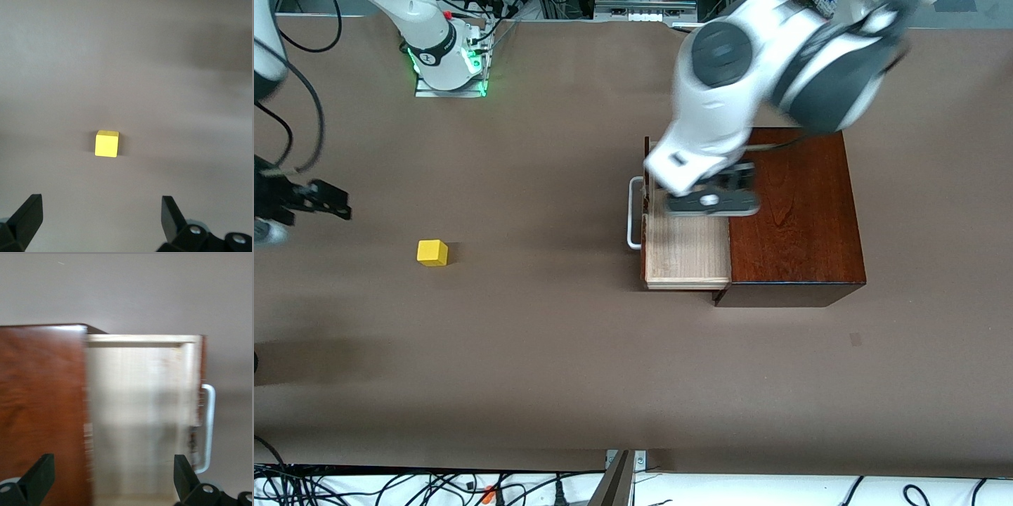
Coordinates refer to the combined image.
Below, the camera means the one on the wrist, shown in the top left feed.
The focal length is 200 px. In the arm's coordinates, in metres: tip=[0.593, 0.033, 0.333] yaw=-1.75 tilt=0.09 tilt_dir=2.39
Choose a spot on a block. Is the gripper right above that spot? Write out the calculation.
Block: at (107, 143)
Spot straight below the gripper: (117, 125)
Offset right in the picture ≈ -0.023 m
Offset up in the picture ≈ -0.033 m
Picture right, in the arm's axes = (cos(yaw), sin(yaw)) = (cos(-1.75), sin(-1.75)) = (-0.178, -0.984)
Picture up, in the arm's axes = (-sin(yaw), cos(yaw)) = (0.984, -0.178)
Move = offset right * picture right + offset up * picture up = -0.023 * (-0.178, -0.984) + (-0.033) * (0.984, -0.178) = (-0.028, 0.029) m
Target = tip + move = (0.593, 0.033) + (-0.028, 0.029) = (0.565, 0.062) m
Distance to move = sqrt((-0.028)^2 + 0.029^2) = 0.040 m
Lined up (within 0.02 m)? 0.040 >= 0.02, so no
